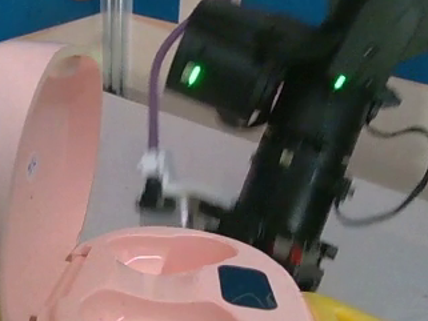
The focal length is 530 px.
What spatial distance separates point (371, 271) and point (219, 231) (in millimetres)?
319

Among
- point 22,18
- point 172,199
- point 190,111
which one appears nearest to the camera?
point 172,199

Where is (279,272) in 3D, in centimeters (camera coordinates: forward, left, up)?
(9.2, -1.1, -1.9)

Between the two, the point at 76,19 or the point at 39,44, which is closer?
the point at 39,44

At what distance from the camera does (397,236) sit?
0.625m

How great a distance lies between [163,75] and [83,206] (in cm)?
81.0

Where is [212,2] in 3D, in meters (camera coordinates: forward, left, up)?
(0.309, 0.001, 0.095)

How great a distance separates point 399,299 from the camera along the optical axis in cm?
53.5

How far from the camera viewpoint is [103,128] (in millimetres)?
796

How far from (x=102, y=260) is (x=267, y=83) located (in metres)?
0.239

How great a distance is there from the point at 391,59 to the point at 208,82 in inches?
4.02

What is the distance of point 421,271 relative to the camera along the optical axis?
1.887 feet

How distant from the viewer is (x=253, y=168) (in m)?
0.332

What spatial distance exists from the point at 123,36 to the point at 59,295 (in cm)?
89.5

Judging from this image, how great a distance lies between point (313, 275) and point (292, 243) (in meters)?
0.043

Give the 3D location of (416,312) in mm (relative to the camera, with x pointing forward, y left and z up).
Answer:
(521, -192, -145)

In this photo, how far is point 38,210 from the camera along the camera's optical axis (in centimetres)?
8.4

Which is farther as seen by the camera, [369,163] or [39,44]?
[369,163]

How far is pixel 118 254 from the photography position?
97mm

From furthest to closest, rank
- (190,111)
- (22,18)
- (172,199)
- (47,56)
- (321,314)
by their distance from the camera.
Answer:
(190,111) > (22,18) > (172,199) > (321,314) > (47,56)

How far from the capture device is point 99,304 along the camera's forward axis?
0.242ft

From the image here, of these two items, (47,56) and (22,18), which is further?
(22,18)

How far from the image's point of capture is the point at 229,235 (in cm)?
29.9
